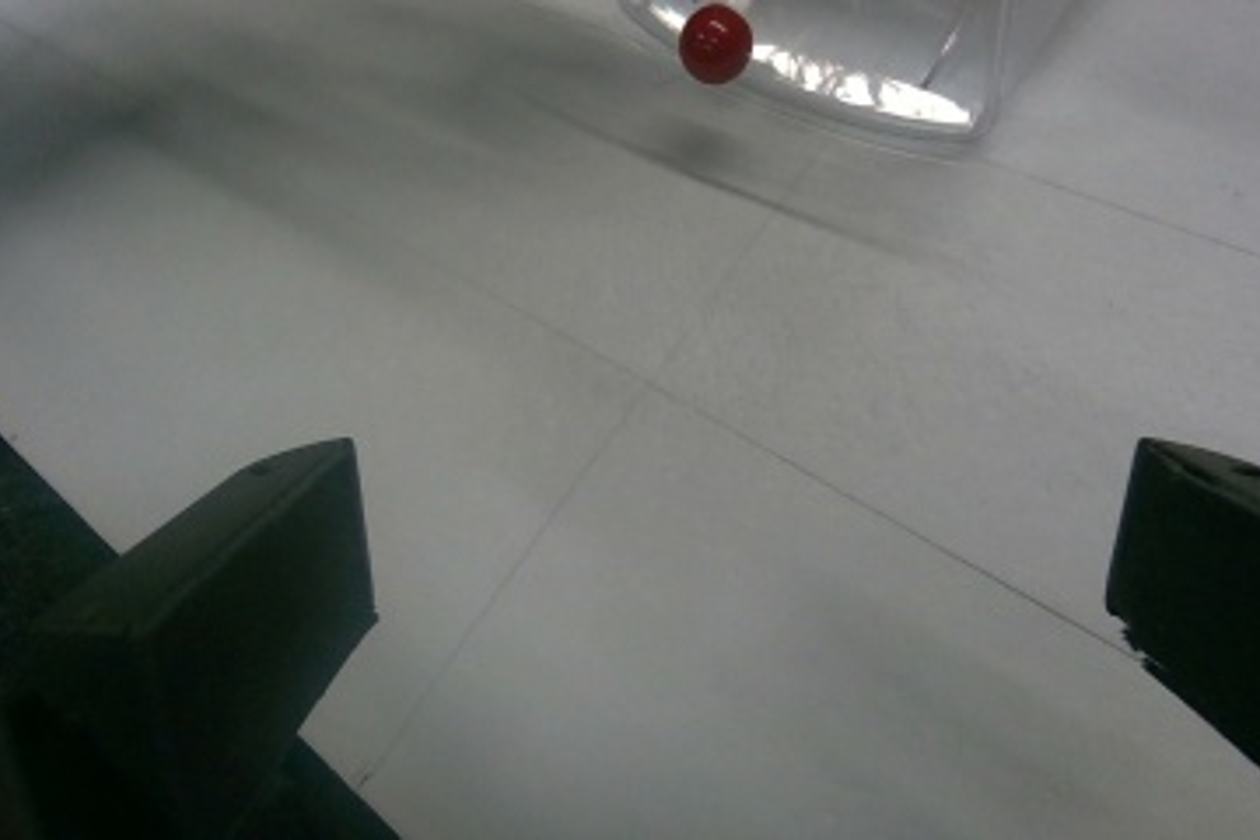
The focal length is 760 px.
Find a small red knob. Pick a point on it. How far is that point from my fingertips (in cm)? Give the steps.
Where the fingertips would meet: pixel (727, 463), depth: about 11.2 cm
Small red knob: pixel (701, 43), depth: about 17.6 cm
Ahead = object depth - fingertip depth = 17.6 - 11.2 = 6.4 cm
Right of the fingertips: about -0.1 cm
Down from the fingertips: about -9.4 cm
Distance = sqrt(ahead^2 + right^2 + down^2) = sqrt(6.4^2 + (-0.1)^2 + (-9.4)^2) = 11.4 cm
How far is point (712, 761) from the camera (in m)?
0.149
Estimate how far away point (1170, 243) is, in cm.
17.1
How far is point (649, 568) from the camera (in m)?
0.166
